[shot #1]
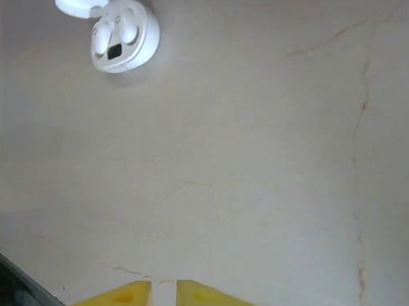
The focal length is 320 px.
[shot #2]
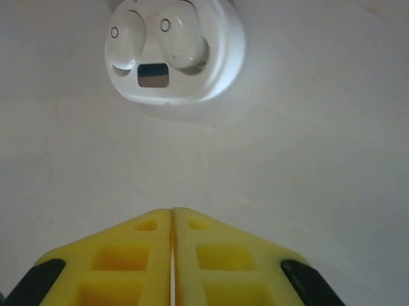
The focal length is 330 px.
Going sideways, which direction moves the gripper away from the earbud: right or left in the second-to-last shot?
right
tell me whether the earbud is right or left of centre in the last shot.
left
